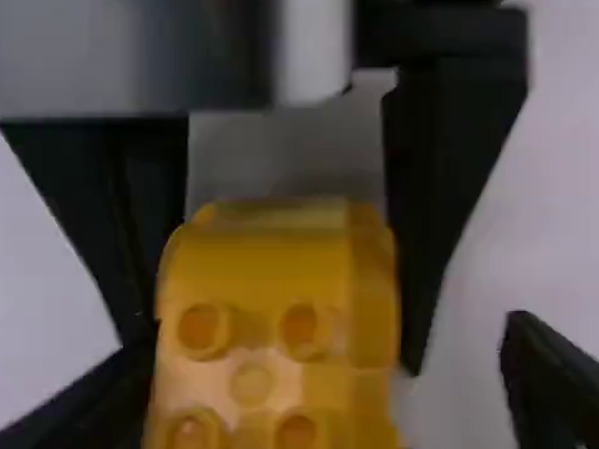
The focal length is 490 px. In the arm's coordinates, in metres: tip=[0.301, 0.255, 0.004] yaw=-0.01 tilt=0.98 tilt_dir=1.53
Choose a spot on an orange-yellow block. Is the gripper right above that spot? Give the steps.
Orange-yellow block: at (276, 294)
Going straight down, the gripper lands at: (346, 341)
Offset right in the image: about -0.013 m
Offset up in the image: about 0.006 m
Image right, in the arm's axes = (cos(yaw), sin(yaw)) = (cos(-0.01), sin(-0.01)) = (1.000, -0.010)
Image up, in the arm's axes = (-sin(yaw), cos(yaw)) = (0.010, 1.000)
Move = offset right * image right + offset up * image up = -0.013 * (1.000, -0.010) + 0.006 * (0.010, 1.000) = (-0.013, 0.006) m
Goal = tip + move = (0.301, 0.255) + (-0.013, 0.006) = (0.288, 0.261) m
Length of the move = sqrt((-0.013)^2 + 0.006^2) = 0.014 m
Lined up (within 0.02 m)? 0.014 < 0.02, so yes
